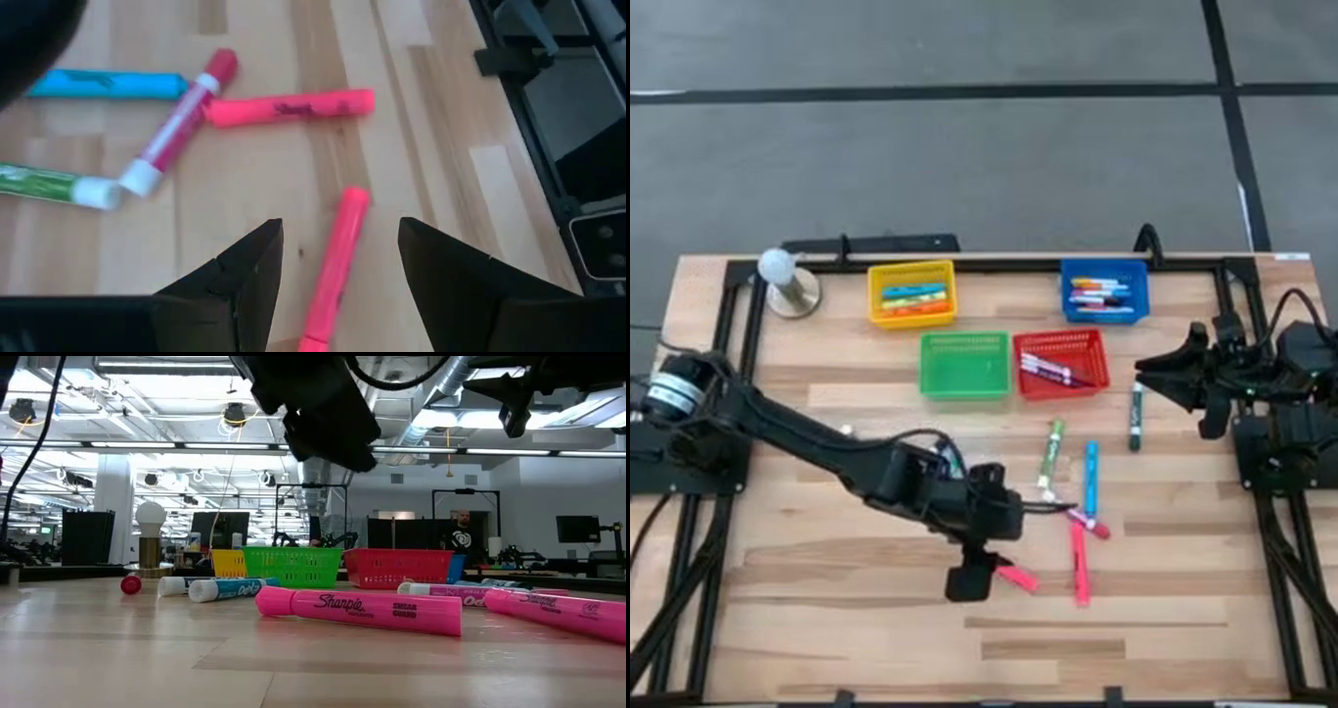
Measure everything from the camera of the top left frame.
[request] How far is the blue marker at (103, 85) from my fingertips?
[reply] Estimated at 0.197 metres.
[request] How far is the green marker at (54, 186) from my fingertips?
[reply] Estimated at 0.178 metres.
